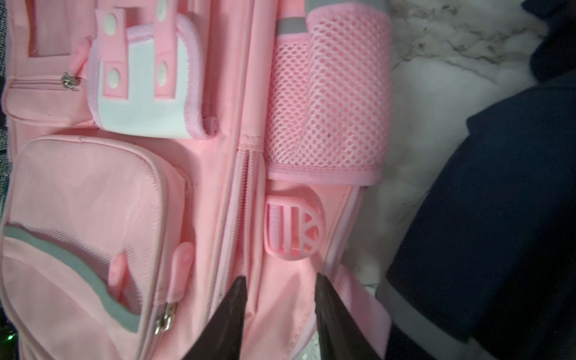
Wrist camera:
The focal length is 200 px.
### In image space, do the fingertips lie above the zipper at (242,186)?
No.

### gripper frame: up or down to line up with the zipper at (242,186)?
Up.

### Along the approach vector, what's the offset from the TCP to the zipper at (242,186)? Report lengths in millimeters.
31 mm.

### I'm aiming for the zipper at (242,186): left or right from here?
Left.

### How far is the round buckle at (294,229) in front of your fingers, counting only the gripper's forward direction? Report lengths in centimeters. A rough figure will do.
2 cm.

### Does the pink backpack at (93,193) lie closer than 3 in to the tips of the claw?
No.

